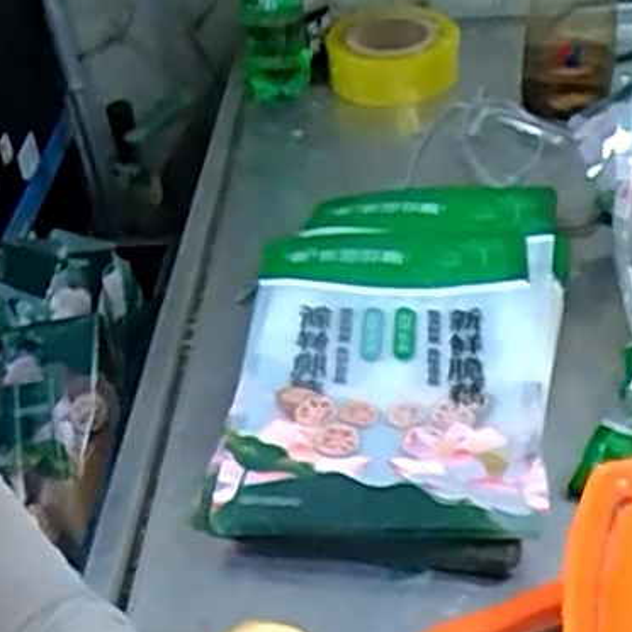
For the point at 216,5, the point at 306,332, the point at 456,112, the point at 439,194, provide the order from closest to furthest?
1. the point at 306,332
2. the point at 439,194
3. the point at 456,112
4. the point at 216,5

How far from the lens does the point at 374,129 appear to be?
3.354 ft

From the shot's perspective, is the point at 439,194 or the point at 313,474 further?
the point at 439,194

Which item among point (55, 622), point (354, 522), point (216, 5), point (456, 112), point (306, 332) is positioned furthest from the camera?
point (216, 5)

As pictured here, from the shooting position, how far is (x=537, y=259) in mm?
800

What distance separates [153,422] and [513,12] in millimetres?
650

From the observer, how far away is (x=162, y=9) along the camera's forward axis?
1139mm

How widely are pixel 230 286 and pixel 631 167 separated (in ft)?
1.00

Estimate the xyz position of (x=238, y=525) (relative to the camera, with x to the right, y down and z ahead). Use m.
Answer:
(-0.046, 0.124, 0.614)

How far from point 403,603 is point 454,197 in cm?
35.8

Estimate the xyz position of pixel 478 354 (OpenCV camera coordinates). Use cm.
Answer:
(11.1, 2.6, 72.0)

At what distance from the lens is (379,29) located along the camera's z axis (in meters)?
1.07

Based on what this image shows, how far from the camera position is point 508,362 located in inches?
28.08

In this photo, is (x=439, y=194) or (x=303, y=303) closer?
(x=303, y=303)

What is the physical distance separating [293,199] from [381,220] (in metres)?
0.18

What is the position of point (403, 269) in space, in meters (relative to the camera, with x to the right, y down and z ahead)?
(0.066, -0.035, 0.795)

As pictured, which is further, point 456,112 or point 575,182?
point 456,112

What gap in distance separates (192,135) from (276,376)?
2.075 feet

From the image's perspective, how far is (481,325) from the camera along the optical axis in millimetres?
738

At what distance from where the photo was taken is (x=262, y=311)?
77.3 cm

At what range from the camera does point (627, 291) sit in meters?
0.69

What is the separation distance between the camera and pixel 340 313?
764 mm

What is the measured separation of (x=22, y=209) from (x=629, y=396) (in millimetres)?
707
